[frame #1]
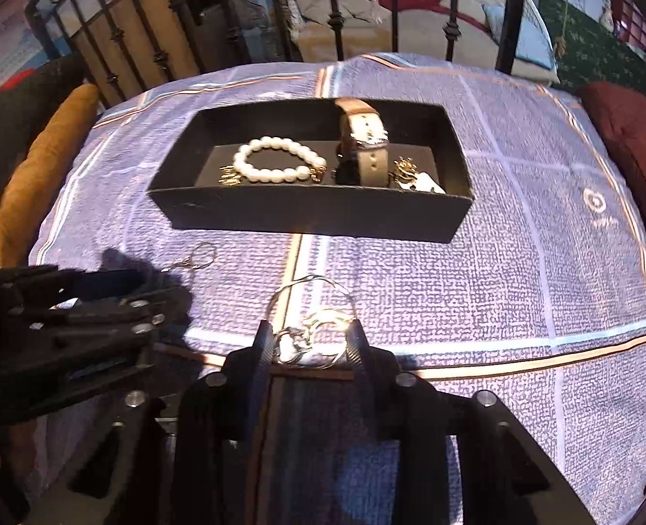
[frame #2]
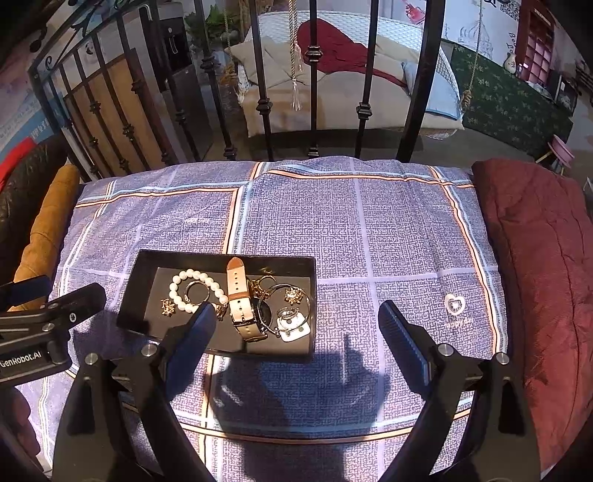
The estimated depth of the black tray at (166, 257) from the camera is 22 centimetres.
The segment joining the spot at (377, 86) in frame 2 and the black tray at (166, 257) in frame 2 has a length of 115 centimetres.
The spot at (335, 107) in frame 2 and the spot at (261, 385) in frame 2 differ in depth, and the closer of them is the spot at (261, 385) in frame 2.
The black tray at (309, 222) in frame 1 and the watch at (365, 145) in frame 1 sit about 6 centimetres from each other.
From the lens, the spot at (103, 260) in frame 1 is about 17 centimetres away.
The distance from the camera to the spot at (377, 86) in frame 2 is 88 centimetres.
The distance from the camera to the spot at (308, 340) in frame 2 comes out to 20 centimetres.
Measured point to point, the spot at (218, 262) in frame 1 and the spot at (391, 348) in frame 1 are 12 centimetres apart.
